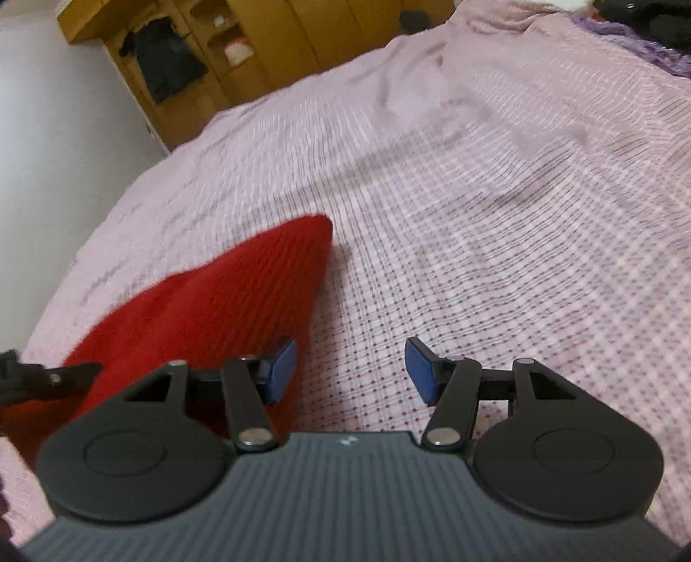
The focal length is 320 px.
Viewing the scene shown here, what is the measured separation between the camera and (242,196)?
1.338 feet

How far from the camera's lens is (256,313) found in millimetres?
162

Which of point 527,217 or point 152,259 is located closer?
point 527,217

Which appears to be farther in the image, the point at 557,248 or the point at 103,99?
the point at 103,99

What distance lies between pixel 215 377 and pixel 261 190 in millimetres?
341

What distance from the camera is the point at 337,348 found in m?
0.18

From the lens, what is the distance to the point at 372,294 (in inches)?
7.94

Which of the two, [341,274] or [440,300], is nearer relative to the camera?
[440,300]

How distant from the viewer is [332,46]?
1972 mm

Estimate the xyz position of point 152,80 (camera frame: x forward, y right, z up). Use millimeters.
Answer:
(2178, -1851, 1760)

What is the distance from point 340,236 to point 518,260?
138mm

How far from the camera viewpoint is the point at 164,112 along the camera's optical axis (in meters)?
2.61

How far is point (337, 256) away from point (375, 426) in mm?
133

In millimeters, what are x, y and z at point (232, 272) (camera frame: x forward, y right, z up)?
(178, -69, -2)

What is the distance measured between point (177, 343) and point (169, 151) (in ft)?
11.74

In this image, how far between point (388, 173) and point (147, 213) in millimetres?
588

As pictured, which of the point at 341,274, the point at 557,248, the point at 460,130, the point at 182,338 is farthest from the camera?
the point at 460,130

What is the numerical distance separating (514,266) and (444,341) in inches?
2.42

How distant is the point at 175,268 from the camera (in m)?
0.34

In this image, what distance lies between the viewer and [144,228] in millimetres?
540

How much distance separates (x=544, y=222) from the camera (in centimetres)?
18.1

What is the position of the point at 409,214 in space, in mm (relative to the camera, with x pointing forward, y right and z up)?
(242, 45, 43)

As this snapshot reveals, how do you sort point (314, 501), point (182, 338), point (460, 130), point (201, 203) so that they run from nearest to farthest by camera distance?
point (314, 501)
point (182, 338)
point (460, 130)
point (201, 203)
